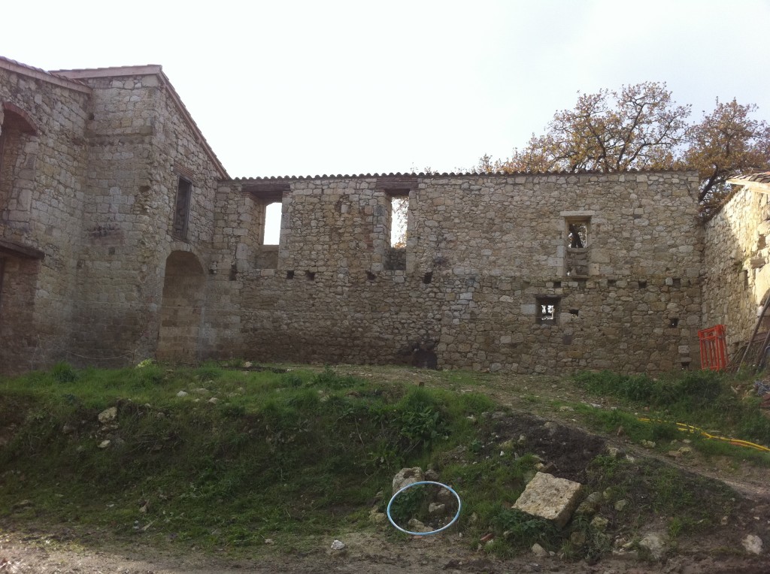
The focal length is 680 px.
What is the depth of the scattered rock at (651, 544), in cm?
598.4
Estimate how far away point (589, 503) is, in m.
6.645
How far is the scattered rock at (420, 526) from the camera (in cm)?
696.1
